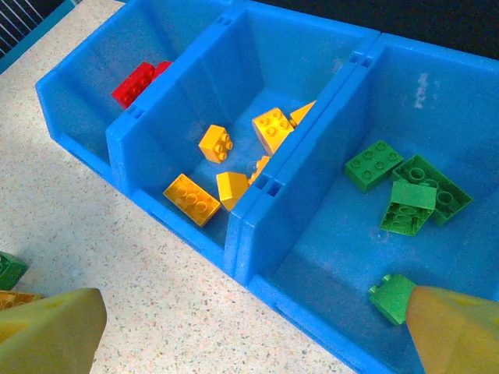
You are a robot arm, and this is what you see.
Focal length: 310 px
How far do the arm's fingertips sit from the yellow brick at (x=273, y=126)? Don't use digits.
twenty-six centimetres

Looking down the gripper's axis, how far ahead of the tips is the yellow lego at (x=191, y=199)? Don't use digits.
twenty-two centimetres

In gripper-forward terms, how far away is the green lego at (x=371, y=165) from the tips? Don't use digits.
twenty-two centimetres

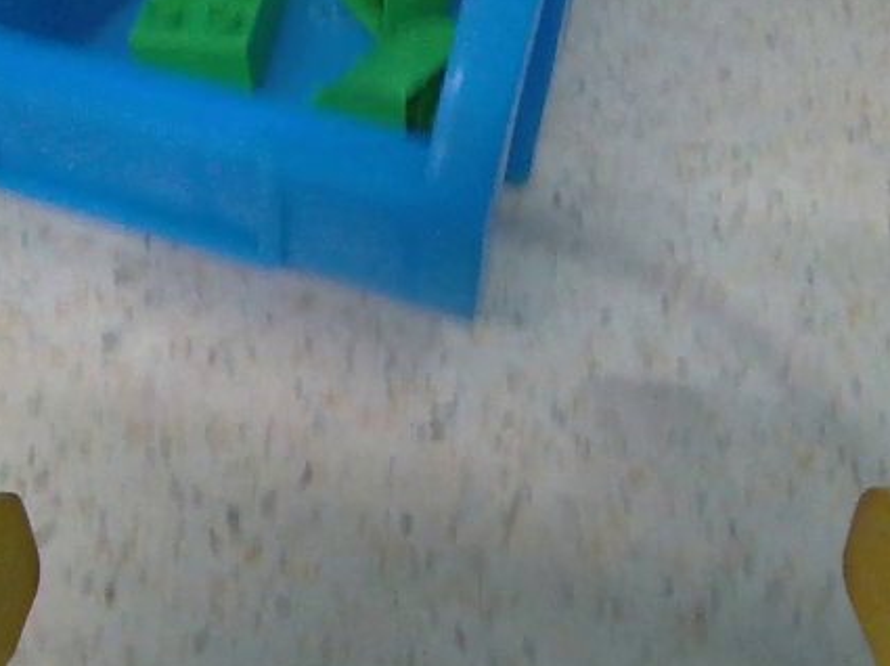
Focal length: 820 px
How far do the arm's fingertips sit from the green lego at (x=210, y=13)? Don't use digits.
seventeen centimetres

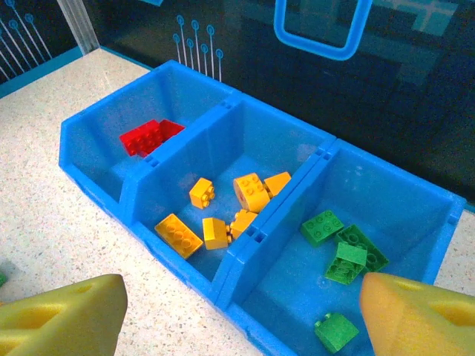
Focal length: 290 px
How far do the arm's fingertips sit from the yellow lego at (x=175, y=233)? Don't use digits.
thirty centimetres

